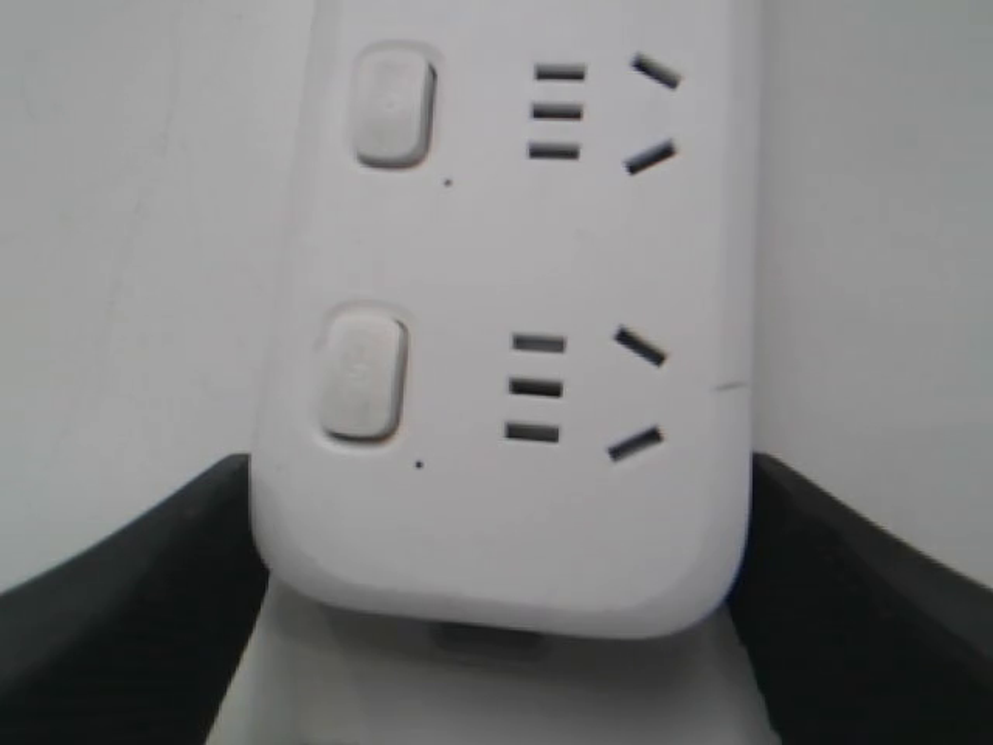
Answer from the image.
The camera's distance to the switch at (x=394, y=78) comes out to 0.12 metres.
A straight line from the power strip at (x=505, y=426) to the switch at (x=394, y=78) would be 0.06 metres long.
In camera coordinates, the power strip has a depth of 0.10 metres.
